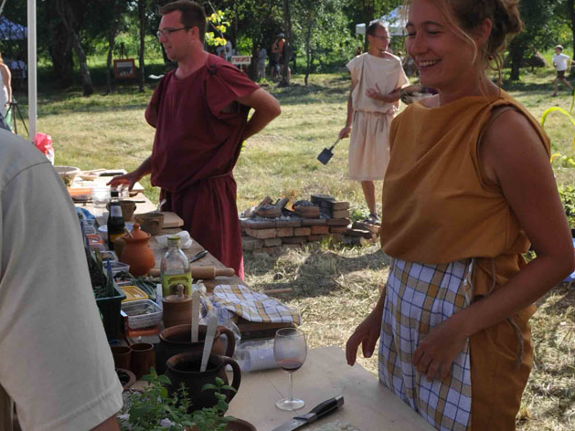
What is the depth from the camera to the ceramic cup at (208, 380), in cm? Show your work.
Opposite edges: (165, 375), (241, 375)
Real span parallel to the image plane ~ 18.7 cm
Span in pixels = 241 - 165 = 76 px
Focal length ~ 810 px
Depth = focal length * real span / span in pixels = 810 * 18.7 / 76 = 199.3 cm
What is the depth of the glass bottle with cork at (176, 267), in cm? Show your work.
Opposite edges: (173, 235), (178, 298)
Real span parallel to the image plane ~ 21.3 cm
Span in pixels = sqrt((178 - 173)**2 + (298 - 235)**2) = 63 px
Depth = focal length * real span / span in pixels = 810 * 21.3 / 63 = 273.9 cm
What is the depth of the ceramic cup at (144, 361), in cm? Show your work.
Opposite edges: (141, 342), (141, 379)
Real span parallel to the image plane ~ 10.6 cm
Span in pixels = 379 - 342 = 37 px
Depth = focal length * real span / span in pixels = 810 * 10.6 / 37 = 232.1 cm
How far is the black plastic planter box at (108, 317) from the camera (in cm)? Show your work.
Opposite edges: (105, 287), (121, 338)
Real span parallel to the image plane ~ 16.3 cm
Span in pixels = sqrt((121 - 105)**2 + (338 - 287)**2) = 53 px
Depth = focal length * real span / span in pixels = 810 * 16.3 / 53 = 249.1 cm
